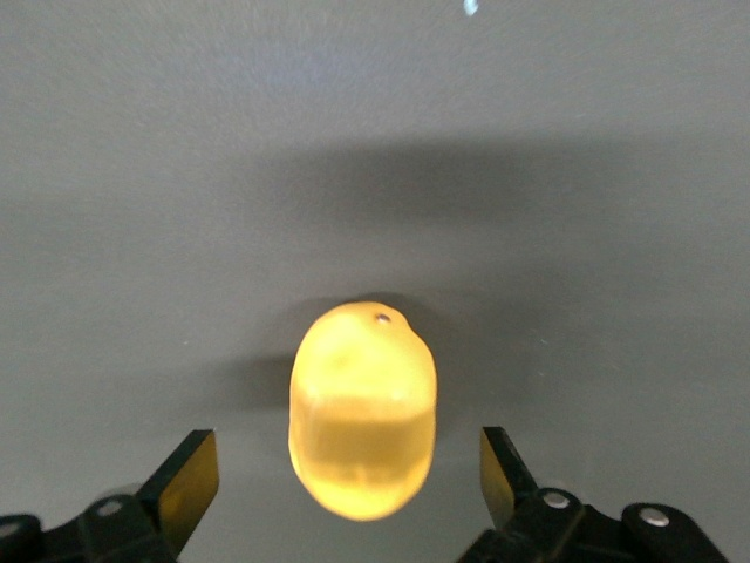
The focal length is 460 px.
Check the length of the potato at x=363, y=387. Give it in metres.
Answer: Around 0.084 m, longest side.
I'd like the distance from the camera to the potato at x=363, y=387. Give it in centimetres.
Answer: It's 15.6 cm away.
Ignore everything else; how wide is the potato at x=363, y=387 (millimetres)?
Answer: 54 mm wide.
